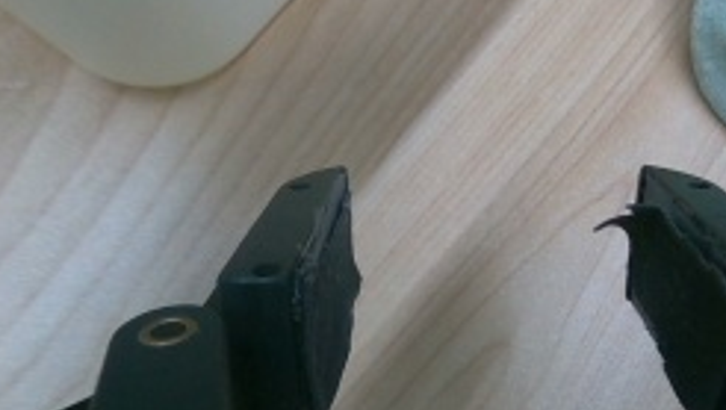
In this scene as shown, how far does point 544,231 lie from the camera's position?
145mm

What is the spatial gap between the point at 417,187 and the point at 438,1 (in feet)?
0.16

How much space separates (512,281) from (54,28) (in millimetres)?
105

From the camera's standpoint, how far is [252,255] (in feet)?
0.27

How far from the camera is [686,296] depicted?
84 mm

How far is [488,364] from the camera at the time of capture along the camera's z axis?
5.50 inches

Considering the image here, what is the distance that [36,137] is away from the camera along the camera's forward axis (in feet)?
0.52

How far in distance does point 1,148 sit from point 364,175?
0.271 feet

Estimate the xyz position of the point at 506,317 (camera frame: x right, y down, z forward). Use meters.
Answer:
(0.033, 0.025, 0.142)

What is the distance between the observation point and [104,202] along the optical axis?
153 millimetres

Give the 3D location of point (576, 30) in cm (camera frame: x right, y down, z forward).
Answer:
(5.3, -4.4, 15.6)

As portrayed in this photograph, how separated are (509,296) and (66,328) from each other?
97 mm

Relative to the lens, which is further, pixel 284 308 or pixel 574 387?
pixel 574 387

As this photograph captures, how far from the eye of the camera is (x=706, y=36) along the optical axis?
147 millimetres

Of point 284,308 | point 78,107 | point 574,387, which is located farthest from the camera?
point 78,107

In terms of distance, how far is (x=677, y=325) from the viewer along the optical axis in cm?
8.7

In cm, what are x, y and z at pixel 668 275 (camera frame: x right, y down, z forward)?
(4.6, 1.1, 9.1)

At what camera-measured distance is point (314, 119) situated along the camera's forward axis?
0.15 m

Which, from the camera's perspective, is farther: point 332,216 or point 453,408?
point 453,408

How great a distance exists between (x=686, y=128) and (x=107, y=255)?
0.14 meters

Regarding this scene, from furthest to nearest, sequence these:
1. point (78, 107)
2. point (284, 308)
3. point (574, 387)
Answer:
point (78, 107) > point (574, 387) > point (284, 308)

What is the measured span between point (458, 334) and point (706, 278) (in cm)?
7.0
